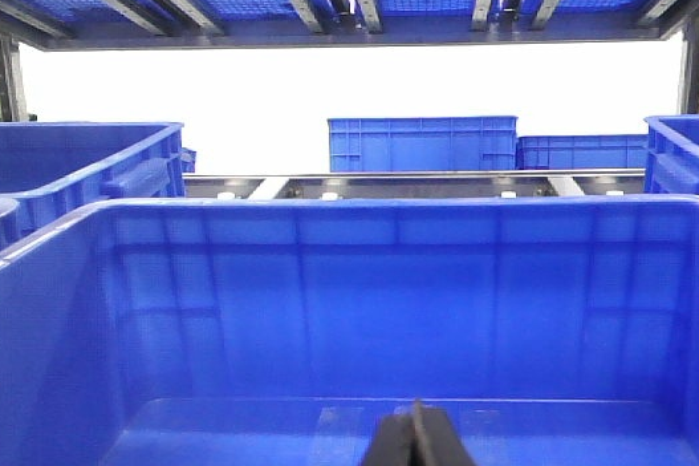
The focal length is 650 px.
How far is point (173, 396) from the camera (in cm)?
51.0
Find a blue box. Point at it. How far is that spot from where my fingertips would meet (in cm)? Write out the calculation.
Where the fingertips would meet: pixel (417, 461), depth ≈ 11.7 cm
Blue box: pixel (479, 144), depth ≈ 148.8 cm
Ahead = object depth - fingertip depth = 148.8 - 11.7 = 137.1 cm
Right of the fingertips ≈ 17.7 cm
Down from the fingertips ≈ -34.6 cm
Total distance = √(ahead² + right² + down²) = √(137.1² + 17.7² + (-34.6)²) = 142.5 cm
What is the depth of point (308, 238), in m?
0.456
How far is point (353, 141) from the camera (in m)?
1.493
